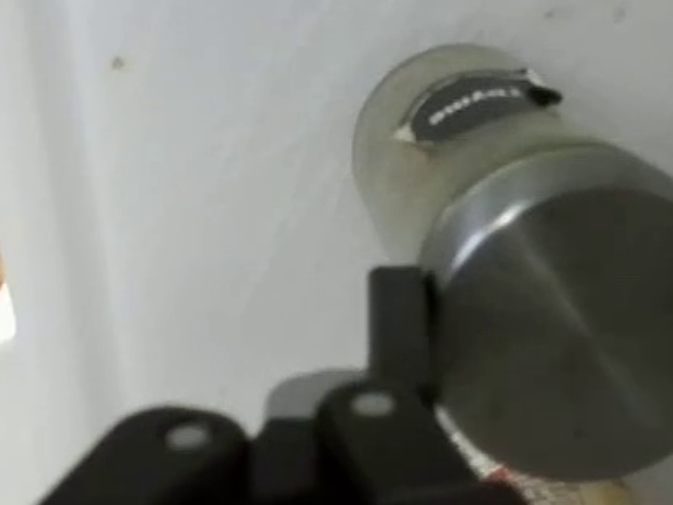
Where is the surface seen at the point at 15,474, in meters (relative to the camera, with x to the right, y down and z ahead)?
(-0.193, 0.133, 0.736)

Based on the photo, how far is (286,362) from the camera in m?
0.261

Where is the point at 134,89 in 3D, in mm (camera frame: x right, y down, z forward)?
(-40, -32, 238)

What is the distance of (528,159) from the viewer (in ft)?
0.534

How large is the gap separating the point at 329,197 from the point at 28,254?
63 mm

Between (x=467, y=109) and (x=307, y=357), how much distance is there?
82 mm

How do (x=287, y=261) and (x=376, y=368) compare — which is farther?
(x=287, y=261)

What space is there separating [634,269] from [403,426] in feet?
0.158

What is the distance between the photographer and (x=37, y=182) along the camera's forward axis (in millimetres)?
244

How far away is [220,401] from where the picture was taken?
10.38 inches

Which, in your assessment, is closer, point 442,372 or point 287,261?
point 442,372

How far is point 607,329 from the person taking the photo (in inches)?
6.14

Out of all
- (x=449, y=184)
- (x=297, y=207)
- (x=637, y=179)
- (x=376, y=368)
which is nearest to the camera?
(x=376, y=368)

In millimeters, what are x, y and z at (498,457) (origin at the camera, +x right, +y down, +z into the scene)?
(22, 27, 161)

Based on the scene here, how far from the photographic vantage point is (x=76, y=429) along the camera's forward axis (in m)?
0.265

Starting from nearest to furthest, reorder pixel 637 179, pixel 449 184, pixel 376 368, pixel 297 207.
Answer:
pixel 376 368 < pixel 637 179 < pixel 449 184 < pixel 297 207

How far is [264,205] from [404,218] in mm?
59

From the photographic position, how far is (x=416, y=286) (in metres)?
0.155

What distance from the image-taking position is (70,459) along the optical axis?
26.8cm

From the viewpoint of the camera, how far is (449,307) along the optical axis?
159 mm
